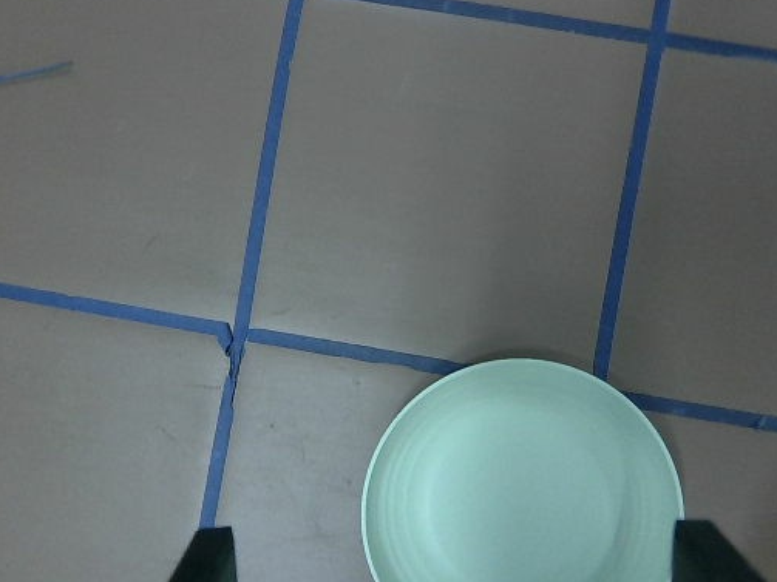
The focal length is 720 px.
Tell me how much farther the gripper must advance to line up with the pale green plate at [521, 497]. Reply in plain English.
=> Roughly 0.296 m.
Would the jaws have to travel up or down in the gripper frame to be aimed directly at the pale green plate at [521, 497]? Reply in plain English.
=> It's down in the gripper's frame.
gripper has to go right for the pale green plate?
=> Yes
